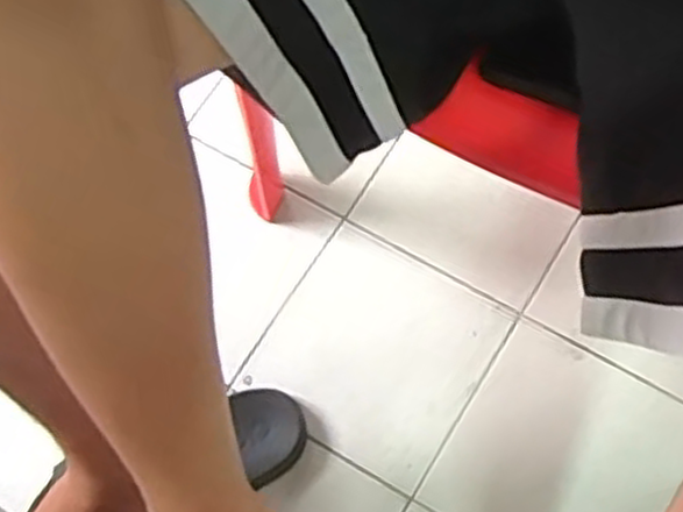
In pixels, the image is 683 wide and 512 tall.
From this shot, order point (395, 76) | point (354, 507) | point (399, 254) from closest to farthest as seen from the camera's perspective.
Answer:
1. point (395, 76)
2. point (354, 507)
3. point (399, 254)

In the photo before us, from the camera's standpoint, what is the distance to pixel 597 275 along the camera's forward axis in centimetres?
41.5

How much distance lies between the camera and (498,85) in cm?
45.5

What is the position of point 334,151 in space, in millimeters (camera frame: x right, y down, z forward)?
(-1, -54, 465)

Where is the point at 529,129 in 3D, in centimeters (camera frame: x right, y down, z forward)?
(10.2, -6.6, 45.7)

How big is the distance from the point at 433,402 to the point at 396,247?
160 millimetres

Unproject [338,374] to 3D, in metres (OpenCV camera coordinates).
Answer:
(0.001, 0.111, 0.806)

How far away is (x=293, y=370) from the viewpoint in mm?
809

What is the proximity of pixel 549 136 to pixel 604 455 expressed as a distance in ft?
1.303

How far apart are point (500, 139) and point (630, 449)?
406 mm

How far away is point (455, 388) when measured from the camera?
0.783m

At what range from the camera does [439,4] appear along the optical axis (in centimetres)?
43.3

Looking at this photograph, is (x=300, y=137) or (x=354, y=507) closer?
(x=300, y=137)

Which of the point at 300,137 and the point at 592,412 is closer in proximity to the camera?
the point at 300,137

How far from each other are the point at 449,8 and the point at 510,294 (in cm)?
42.0

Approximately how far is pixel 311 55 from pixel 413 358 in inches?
17.10

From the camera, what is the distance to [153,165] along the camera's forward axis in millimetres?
304

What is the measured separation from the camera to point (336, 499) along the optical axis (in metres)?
0.756

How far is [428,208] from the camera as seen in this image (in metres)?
0.860

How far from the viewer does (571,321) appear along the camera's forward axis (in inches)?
31.03

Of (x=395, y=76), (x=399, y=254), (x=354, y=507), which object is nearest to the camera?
(x=395, y=76)

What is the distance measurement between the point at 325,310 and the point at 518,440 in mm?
220
